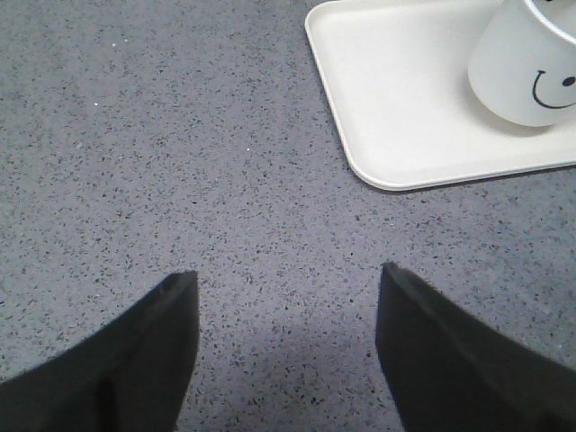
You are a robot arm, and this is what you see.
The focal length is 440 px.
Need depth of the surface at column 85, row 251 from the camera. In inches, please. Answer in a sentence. By my estimate, the surface at column 85, row 251 is 11.5 inches from the camera.
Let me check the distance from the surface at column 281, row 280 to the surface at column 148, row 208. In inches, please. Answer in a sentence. Going straight from the surface at column 281, row 280 to the surface at column 148, row 208 covers 4.2 inches.
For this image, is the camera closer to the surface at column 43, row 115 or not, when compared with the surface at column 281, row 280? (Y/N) N
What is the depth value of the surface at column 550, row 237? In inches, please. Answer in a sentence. Measured from the camera, the surface at column 550, row 237 is 11.9 inches away.
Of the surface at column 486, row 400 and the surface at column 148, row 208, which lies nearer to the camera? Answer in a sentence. Out of the surface at column 486, row 400 and the surface at column 148, row 208, closest to the camera is the surface at column 486, row 400.
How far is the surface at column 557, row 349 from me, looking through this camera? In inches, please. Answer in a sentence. By my estimate, the surface at column 557, row 349 is 10.3 inches from the camera.
